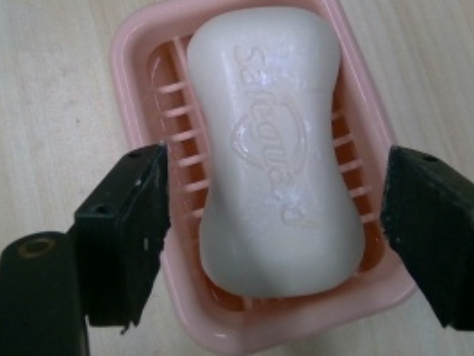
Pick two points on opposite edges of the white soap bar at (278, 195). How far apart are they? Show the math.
Actual span ≈ 8.9 cm
Endpoints: (266, 7), (285, 297)
Span in pixels = √((285 - 266)² + (297 - 7)²) = 291 px
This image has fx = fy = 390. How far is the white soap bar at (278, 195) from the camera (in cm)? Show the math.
Depth = focal length · actual span / span in pixels = 390 · 8.9 / 291 = 11.9 cm
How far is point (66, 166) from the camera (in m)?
0.16
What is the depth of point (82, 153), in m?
0.16
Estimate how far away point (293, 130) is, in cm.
11.3
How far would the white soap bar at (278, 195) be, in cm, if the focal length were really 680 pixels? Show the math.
Depth = focal length · actual span / span in pixels = 680 · 8.9 / 291 = 20.8 cm
